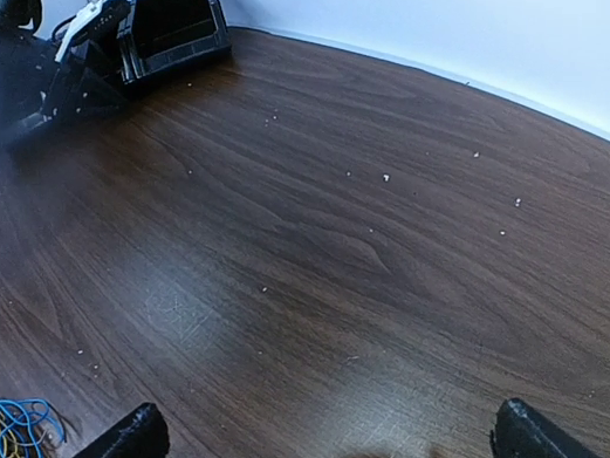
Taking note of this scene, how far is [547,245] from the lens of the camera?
26.7cm

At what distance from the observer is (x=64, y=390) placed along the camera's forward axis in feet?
0.848

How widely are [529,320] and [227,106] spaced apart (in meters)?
0.356

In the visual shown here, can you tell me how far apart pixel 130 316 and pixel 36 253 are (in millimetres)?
152

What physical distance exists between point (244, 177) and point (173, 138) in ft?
0.359

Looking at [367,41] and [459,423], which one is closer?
[459,423]

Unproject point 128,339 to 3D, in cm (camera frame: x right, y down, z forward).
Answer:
(-13.6, 8.4, 27.7)

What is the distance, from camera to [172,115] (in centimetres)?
42.2

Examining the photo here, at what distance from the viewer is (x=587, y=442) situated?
0.184m

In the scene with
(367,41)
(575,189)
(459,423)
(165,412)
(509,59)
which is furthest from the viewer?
(367,41)

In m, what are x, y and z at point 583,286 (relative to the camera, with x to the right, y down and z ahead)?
(0.206, 0.044, 0.242)

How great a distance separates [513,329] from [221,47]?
45.2cm

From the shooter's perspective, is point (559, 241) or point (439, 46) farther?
point (439, 46)

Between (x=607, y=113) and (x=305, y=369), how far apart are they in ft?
1.276

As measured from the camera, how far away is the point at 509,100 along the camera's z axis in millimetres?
367

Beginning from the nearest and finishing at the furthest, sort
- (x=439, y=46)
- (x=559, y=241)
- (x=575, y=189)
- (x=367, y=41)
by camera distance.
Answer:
(x=559, y=241), (x=575, y=189), (x=439, y=46), (x=367, y=41)

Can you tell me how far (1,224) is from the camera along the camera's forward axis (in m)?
0.376

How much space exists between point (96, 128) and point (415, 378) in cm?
44.7

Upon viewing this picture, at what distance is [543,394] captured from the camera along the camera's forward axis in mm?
209

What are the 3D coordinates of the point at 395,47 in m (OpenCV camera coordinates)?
(0.108, -0.221, 0.441)

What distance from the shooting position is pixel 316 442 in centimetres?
22.1

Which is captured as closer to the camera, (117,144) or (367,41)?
(117,144)

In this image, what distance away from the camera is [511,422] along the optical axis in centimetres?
8.4
